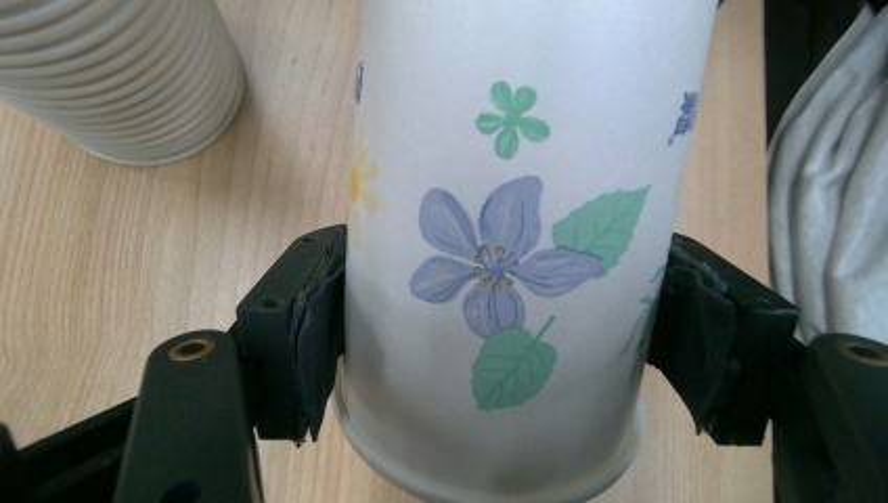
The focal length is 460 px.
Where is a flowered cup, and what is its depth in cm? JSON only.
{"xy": [526, 97], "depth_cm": 5.2}
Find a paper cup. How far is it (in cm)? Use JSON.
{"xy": [122, 70], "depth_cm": 12.2}
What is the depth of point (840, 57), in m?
0.239
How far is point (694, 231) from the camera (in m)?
0.200
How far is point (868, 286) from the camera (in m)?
0.195
